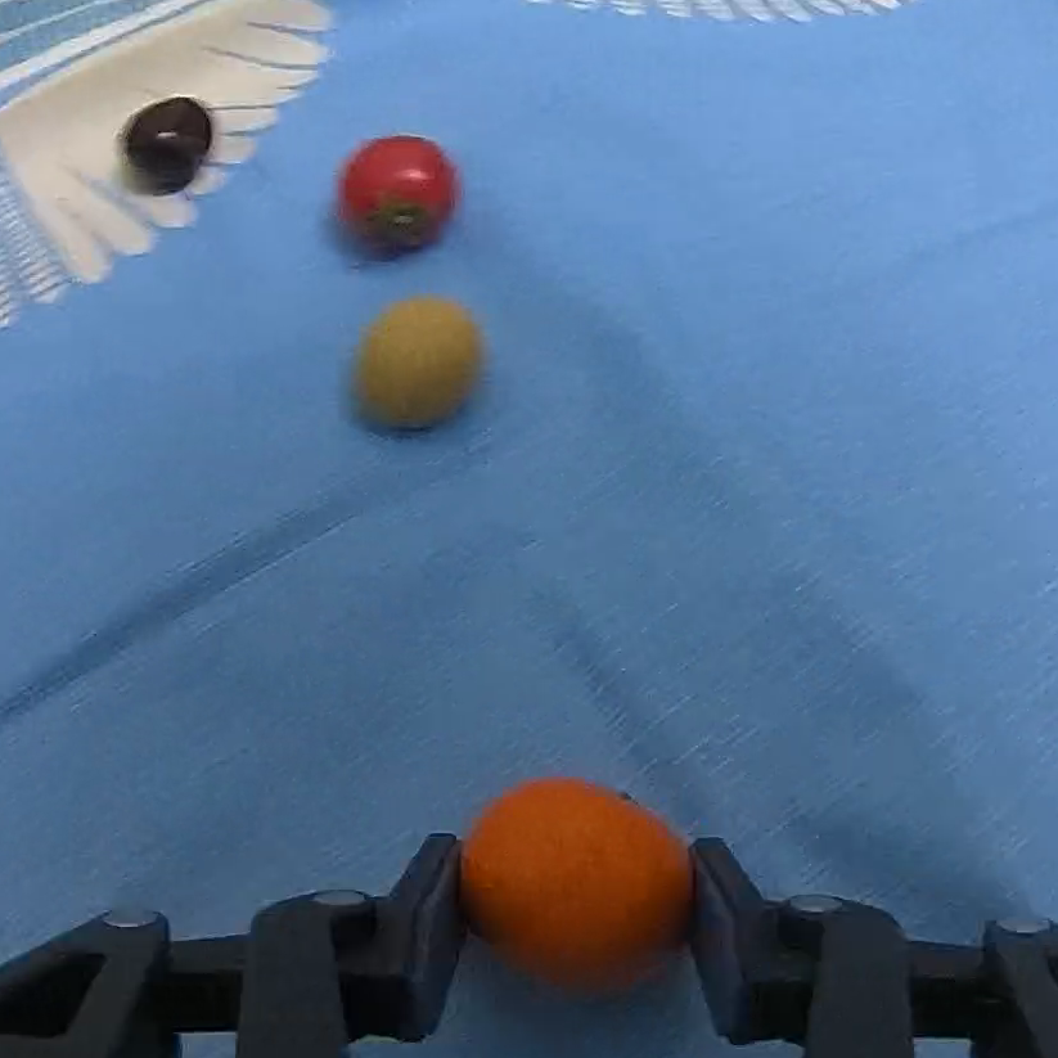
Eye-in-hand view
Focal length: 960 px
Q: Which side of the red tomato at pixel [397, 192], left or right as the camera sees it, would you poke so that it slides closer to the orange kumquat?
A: Left.
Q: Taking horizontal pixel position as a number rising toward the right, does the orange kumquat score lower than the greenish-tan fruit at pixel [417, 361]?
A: No.
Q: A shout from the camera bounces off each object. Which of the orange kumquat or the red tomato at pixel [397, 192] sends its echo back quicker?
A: The orange kumquat.
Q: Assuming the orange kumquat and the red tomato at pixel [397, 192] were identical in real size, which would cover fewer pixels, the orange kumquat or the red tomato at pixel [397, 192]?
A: The red tomato.
